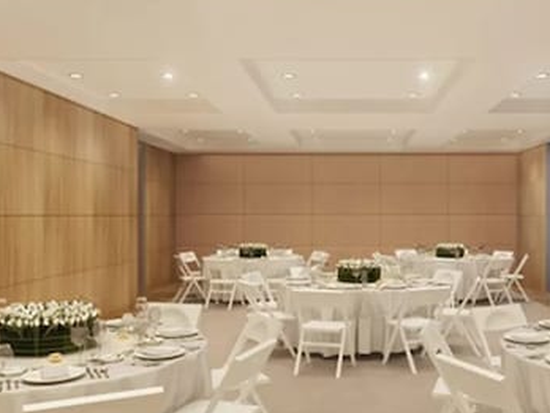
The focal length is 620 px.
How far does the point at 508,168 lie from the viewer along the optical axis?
44.6 feet

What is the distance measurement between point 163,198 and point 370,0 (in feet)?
32.9

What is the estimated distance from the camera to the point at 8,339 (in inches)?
141

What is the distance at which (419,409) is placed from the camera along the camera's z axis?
187 inches

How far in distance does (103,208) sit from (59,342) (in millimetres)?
6166

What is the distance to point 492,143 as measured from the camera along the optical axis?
40.4 ft

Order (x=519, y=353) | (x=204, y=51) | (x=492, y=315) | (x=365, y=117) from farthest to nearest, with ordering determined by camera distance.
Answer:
1. (x=365, y=117)
2. (x=204, y=51)
3. (x=492, y=315)
4. (x=519, y=353)

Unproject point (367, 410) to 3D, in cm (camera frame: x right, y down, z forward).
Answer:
(73, 161, 479)

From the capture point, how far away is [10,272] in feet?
23.3

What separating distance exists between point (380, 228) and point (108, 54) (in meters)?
8.90

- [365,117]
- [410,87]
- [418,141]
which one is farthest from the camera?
[418,141]

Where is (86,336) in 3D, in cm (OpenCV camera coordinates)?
(-105, 73, 364)

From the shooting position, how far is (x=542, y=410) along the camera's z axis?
3.10 meters

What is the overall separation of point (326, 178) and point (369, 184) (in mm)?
977

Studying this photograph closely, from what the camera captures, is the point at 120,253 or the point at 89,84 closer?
the point at 89,84

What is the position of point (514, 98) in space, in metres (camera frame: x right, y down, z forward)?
(3.38, -1.52, 8.42)

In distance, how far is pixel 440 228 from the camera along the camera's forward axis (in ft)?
44.7

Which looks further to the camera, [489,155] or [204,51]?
[489,155]

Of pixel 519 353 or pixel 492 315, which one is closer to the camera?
pixel 519 353

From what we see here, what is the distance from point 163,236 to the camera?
1378 centimetres

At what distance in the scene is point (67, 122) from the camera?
8.47 m

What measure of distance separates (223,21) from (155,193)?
8840 mm

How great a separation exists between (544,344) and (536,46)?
2954 millimetres
